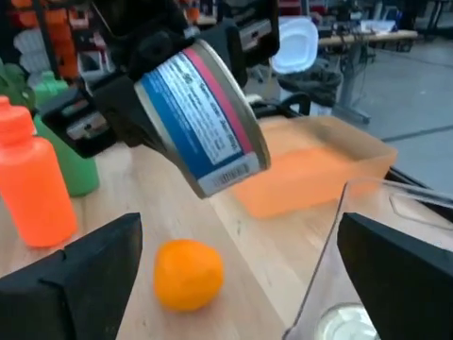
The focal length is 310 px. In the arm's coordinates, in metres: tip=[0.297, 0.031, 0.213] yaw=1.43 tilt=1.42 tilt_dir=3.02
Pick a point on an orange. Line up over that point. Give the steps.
Orange: at (188, 274)
Spot straight below the gripper: below the picture
Offset right in the picture ≈ -0.044 m
Offset up in the picture ≈ 0.118 m
Picture right, in the arm's axes = (cos(yaw), sin(yaw)) = (cos(1.43), sin(1.43)) = (0.140, 0.990)
Picture up, in the arm's axes = (-sin(yaw), cos(yaw)) = (-0.990, 0.140)
Move = offset right · picture right + offset up · picture up = -0.044 · (0.140, 0.990) + 0.118 · (-0.990, 0.140) = (-0.123, -0.027) m
Goal = tip + move = (0.297, 0.031) + (-0.123, -0.027) = (0.174, 0.004) m
Distance to move = √((-0.123)² + (-0.027)²) = 0.126 m
Lined up to begin with (within 0.02 m)? 0.126 ≥ 0.02, so no
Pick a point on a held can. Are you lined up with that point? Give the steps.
Held can: at (203, 119)
Spot straight below the gripper: below the picture
Offset right in the picture ≈ -0.012 m
Offset up in the picture ≈ 0.050 m
Picture right, in the arm's axes = (cos(yaw), sin(yaw)) = (cos(1.43), sin(1.43)) = (0.140, 0.990)
Picture up, in the arm's axes = (-sin(yaw), cos(yaw)) = (-0.990, 0.140)
Move = offset right · picture right + offset up · picture up = -0.012 · (0.140, 0.990) + 0.050 · (-0.990, 0.140) = (-0.051, -0.005) m
Goal = tip + move = (0.297, 0.031) + (-0.051, -0.005) = (0.246, 0.026) m
Distance to move = √((-0.051)² + (-0.005)²) = 0.051 m
Lined up (within 0.02 m)? 0.051 ≥ 0.02, so no
